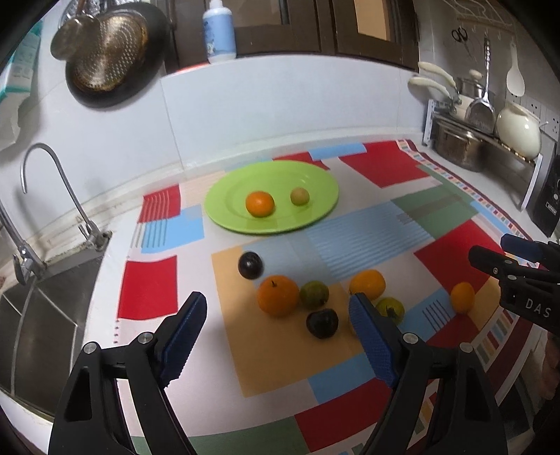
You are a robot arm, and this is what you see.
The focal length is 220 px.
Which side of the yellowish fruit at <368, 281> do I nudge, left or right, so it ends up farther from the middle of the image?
left
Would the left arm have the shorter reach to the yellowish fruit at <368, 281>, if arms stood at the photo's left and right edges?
no
